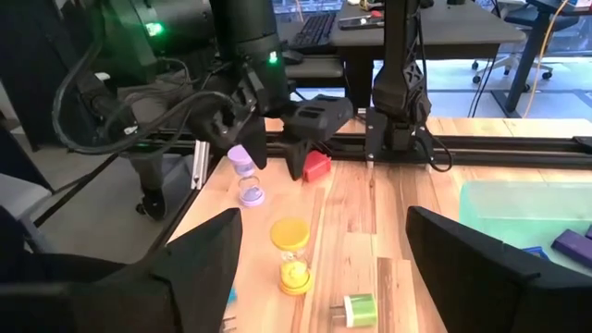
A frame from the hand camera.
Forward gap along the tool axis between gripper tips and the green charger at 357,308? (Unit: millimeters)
158 mm
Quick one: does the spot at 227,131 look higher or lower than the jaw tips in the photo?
Higher
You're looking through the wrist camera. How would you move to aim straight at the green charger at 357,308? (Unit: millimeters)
Right: 50 mm / down: 206 mm
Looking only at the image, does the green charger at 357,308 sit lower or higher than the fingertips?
Lower
